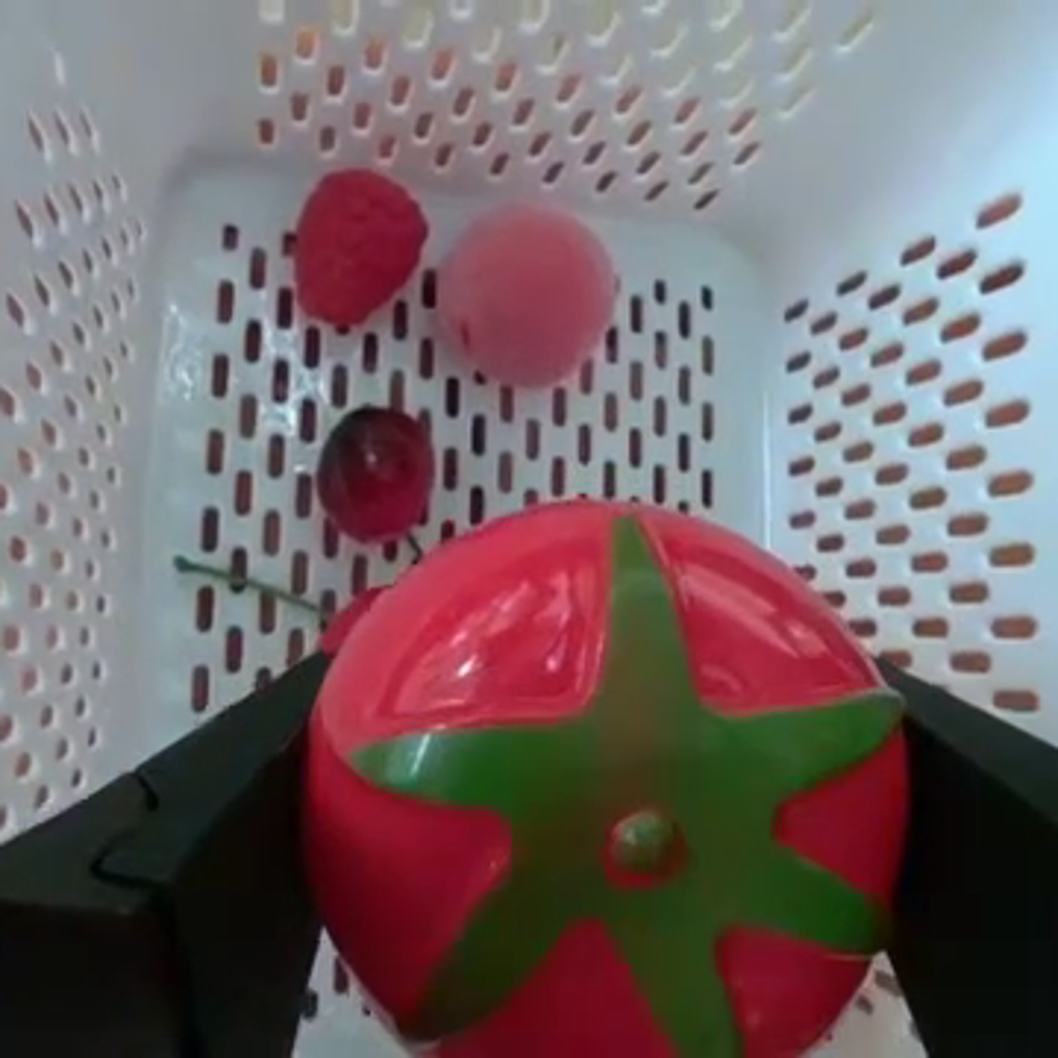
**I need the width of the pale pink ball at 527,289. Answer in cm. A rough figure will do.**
3 cm.

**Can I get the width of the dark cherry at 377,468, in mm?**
20 mm.

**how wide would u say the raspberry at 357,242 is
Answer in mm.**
22 mm.

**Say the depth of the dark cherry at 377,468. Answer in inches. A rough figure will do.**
7 in.

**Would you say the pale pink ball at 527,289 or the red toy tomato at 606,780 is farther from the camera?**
The pale pink ball.

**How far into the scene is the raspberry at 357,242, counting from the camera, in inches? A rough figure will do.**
7 in.

